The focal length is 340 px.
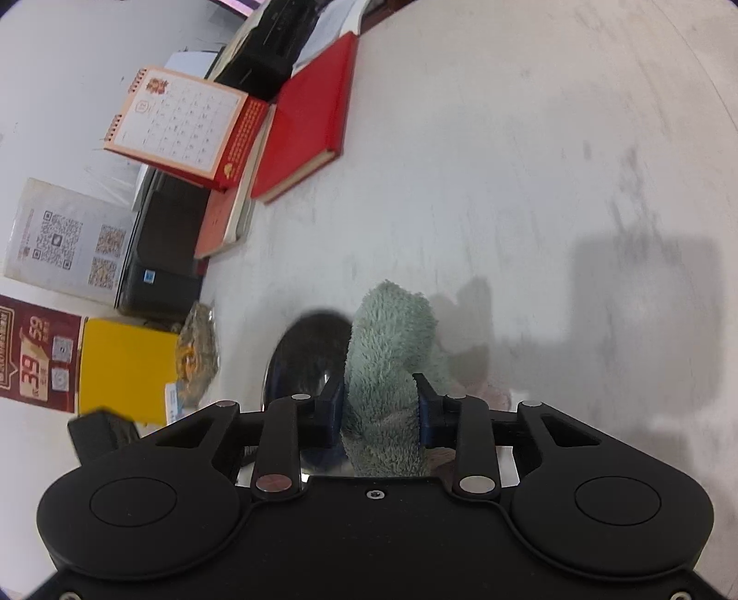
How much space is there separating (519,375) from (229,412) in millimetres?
153

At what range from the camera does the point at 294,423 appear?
7.9cm

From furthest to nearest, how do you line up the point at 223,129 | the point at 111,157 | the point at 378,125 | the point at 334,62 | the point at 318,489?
the point at 111,157
the point at 223,129
the point at 334,62
the point at 378,125
the point at 318,489

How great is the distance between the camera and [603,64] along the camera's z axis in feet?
0.521

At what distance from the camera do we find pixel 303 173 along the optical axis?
395 mm

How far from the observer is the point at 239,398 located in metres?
0.415

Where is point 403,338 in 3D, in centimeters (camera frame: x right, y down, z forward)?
(1.1, 1.4, 13.2)

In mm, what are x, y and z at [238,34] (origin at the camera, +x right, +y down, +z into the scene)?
(-349, -682, 641)

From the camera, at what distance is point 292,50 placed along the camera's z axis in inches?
24.98

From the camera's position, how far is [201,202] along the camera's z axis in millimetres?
612

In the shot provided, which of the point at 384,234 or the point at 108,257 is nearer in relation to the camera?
the point at 384,234

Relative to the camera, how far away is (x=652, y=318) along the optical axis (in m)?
0.130

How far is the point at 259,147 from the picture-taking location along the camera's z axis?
51.0cm

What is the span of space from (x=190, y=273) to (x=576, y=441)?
67.8 centimetres

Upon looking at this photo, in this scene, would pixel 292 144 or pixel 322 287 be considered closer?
pixel 322 287

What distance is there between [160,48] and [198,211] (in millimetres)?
721

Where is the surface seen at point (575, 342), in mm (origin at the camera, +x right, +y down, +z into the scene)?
(105, 22, 159)

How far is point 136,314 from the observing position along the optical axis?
0.558 metres

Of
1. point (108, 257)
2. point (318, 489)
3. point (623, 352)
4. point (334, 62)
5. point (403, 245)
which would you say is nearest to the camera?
point (318, 489)

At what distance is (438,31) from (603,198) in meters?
0.281

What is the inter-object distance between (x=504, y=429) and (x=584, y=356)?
0.328 ft

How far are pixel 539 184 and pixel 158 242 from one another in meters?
0.622

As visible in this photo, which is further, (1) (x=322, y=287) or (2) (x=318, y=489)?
(1) (x=322, y=287)
